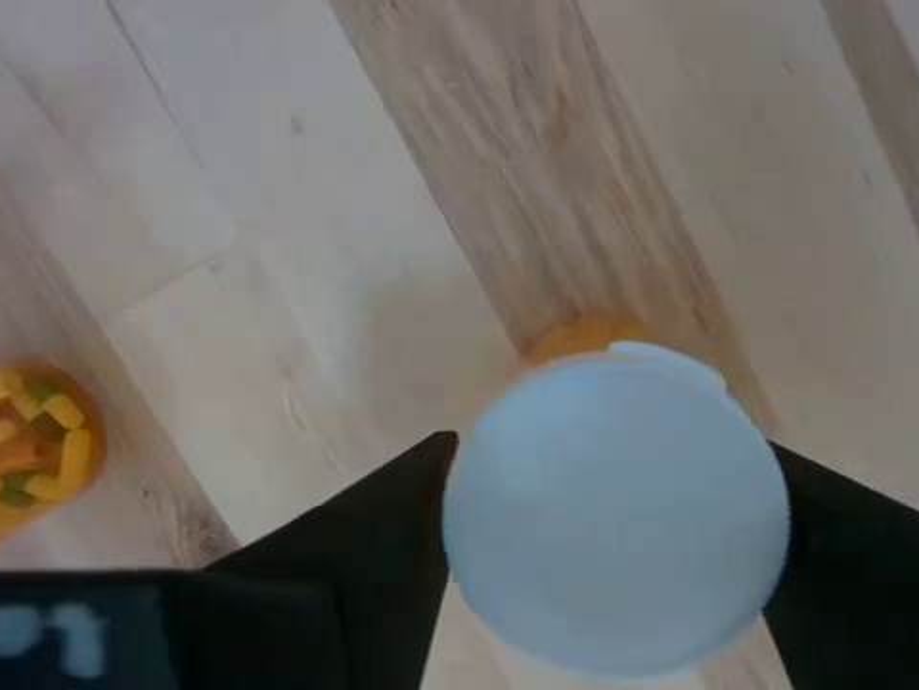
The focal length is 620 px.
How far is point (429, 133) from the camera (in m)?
0.135
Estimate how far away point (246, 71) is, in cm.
13.5
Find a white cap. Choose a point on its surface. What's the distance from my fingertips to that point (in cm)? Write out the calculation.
Where the fingertips would meet: at (598, 458), depth ≈ 11.0 cm
White cap: at (613, 506), depth ≈ 8.0 cm
Forward = object depth - fingertip depth = 8.0 - 11.0 = -3.0 cm
Right of the fingertips ≈ -0.1 cm
Down from the fingertips ≈ 0.1 cm
Distance = √(forward² + right² + down²) = √((-3.0)² + (-0.1)² + 0.1²) = 3.0 cm
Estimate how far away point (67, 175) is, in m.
0.141
